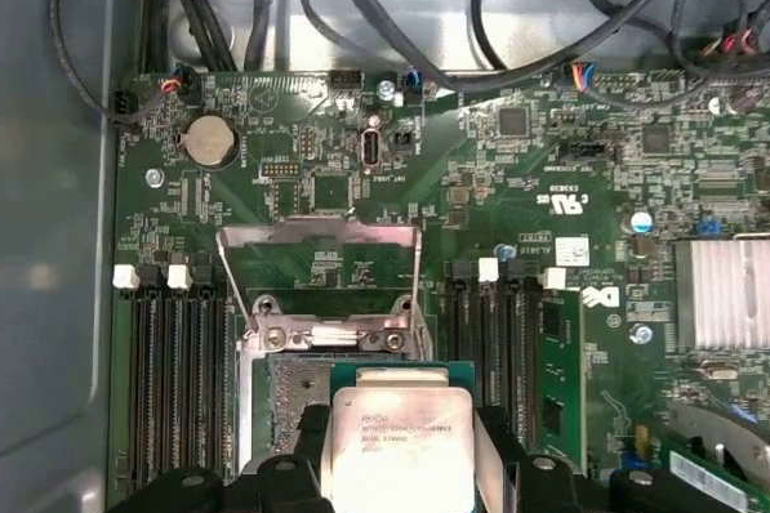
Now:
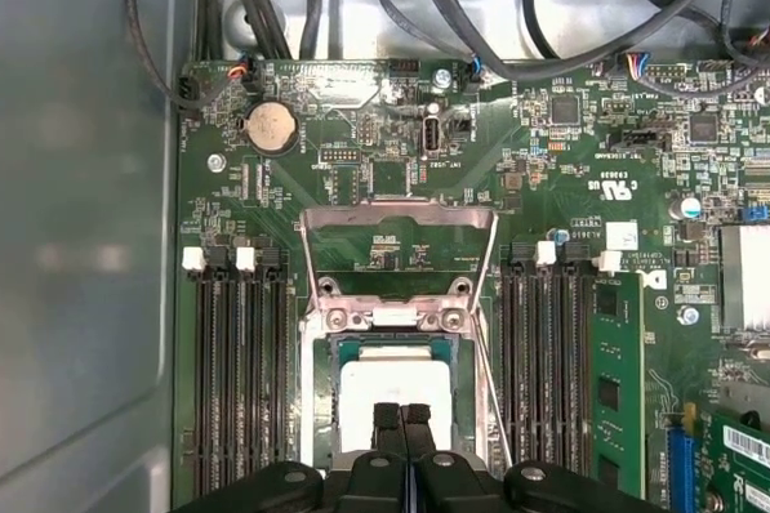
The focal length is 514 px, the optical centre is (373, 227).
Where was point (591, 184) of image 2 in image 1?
[540, 198]
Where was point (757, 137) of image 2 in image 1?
[712, 148]
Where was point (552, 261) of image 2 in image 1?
[495, 278]
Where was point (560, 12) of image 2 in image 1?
[511, 21]
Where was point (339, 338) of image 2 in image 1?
[278, 358]
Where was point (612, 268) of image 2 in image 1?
[556, 286]
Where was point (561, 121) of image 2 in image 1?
[509, 133]
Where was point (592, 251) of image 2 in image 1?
[540, 268]
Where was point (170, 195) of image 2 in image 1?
[107, 211]
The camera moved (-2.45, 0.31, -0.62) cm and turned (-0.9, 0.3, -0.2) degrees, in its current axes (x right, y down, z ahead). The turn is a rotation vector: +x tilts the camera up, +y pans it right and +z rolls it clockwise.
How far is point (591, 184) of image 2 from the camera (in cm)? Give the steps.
Match in image 1: (540, 198)
Lens distortion: small
Without the rotation = (540, 198) rotated by (0.9, -0.3, 0.2) degrees = (537, 191)
Parallax in x = 537 − 591 = -54 px
Pixels from centre = 537 − 373 = 164 px
Depth = (focal length × move right − pixels from centre × move ahead) / parallax = (514 × (-2.45) − 164 × (-0.62)) / (-54) = (-1259.3 − (-101.68)) / (-54) = -1157.62 / (-54) = 21.4 cm
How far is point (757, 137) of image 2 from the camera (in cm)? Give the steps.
Match in image 1: (712, 148)
Lens distortion: small
Without the rotation = (712, 148) rotated by (0.9, -0.3, 0.2) degrees = (709, 141)
Parallax in x = 709 − 757 = -48 px
Pixels from centre = 709 − 373 = 336 px
Depth = (focal length × move right − pixels from centre × move ahead) / parallax = (514 × (-2.45) − 336 × (-0.62)) / (-48) = (-1259.3 − (-208.32)) / (-48) = -1050.98 / (-48) = 21.9 cm
